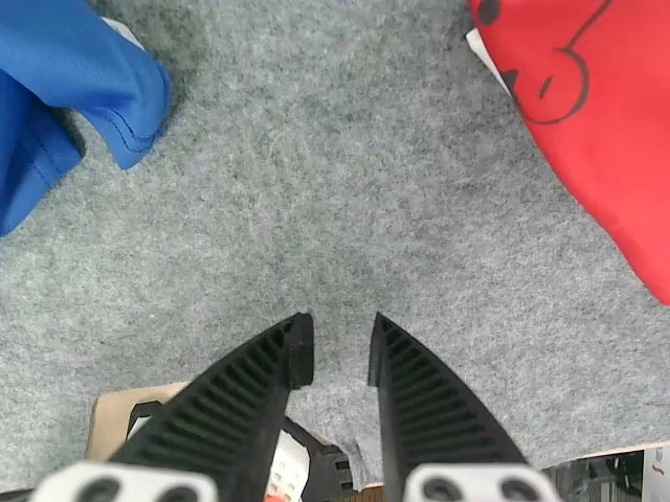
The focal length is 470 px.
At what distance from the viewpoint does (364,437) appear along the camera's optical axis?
0.886 ft

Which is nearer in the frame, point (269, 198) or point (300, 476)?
point (269, 198)

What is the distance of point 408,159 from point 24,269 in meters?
0.19

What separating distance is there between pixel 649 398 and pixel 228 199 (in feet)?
0.81

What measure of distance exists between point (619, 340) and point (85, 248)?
26.9 centimetres

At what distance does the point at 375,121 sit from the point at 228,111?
6.2 cm

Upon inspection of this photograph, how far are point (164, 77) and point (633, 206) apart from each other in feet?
0.59

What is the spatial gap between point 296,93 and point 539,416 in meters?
0.21

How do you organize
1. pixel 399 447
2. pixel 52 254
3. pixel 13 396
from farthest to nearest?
pixel 13 396
pixel 52 254
pixel 399 447

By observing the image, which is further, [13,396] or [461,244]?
[13,396]

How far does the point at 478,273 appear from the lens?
229 mm

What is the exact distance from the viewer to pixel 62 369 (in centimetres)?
25.4

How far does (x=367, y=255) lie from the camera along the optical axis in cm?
22.4

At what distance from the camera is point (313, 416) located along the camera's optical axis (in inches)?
10.42

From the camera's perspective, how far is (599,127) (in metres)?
0.17

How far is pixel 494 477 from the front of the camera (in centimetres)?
7.4

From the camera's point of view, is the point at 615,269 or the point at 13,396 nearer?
the point at 615,269

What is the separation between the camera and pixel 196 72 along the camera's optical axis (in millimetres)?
194

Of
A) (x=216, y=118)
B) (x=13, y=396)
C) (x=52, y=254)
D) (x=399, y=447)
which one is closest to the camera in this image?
(x=399, y=447)

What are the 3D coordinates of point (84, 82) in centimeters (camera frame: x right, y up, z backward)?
(-8.7, 5.7, -15.8)

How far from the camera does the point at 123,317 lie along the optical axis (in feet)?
0.79

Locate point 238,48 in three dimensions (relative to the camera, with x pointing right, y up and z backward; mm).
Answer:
(-43, 82, -190)

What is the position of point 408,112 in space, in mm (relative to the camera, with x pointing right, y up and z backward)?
(27, 59, -200)
